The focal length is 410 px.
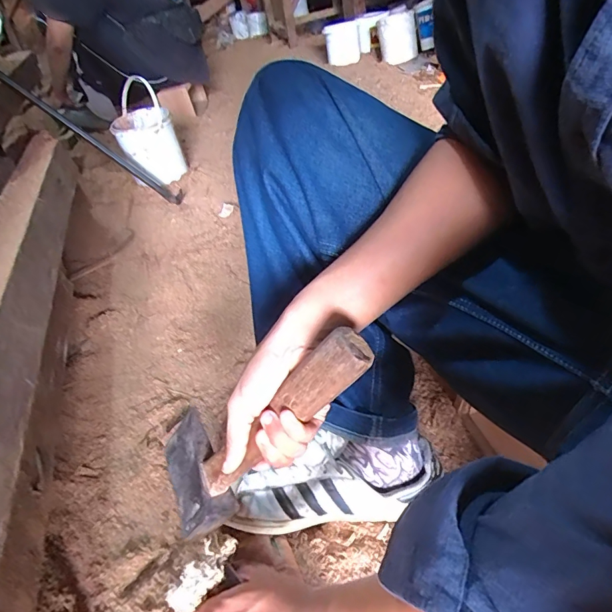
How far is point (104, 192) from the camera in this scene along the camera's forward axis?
1042 mm

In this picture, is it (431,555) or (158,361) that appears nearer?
(431,555)

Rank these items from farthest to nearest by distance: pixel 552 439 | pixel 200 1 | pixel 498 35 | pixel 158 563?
pixel 200 1 → pixel 158 563 → pixel 552 439 → pixel 498 35

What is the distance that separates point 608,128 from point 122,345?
0.770 meters

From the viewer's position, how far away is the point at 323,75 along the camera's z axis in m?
0.388

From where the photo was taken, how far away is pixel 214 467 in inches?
14.71

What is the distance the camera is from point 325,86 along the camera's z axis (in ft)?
1.262

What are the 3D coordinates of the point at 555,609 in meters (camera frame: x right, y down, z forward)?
(0.095, 0.116, 0.157)

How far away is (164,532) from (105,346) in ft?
1.210

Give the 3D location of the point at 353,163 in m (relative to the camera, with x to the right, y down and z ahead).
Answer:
(0.044, -0.131, 0.377)

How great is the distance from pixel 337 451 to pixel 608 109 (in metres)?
0.385

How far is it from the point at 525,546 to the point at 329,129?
0.344m

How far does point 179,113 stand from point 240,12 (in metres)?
1.321

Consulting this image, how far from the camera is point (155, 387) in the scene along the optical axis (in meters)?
0.690

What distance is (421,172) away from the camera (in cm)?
33.8

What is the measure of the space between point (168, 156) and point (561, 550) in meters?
1.166

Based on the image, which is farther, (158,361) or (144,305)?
(144,305)

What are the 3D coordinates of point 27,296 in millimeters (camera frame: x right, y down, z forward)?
(-352, -11, 520)

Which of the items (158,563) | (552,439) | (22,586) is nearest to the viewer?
(552,439)

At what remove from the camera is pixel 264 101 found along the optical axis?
0.390 meters

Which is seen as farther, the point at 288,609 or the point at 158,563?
the point at 158,563

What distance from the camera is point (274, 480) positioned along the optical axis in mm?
461

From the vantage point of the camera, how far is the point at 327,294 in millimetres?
327
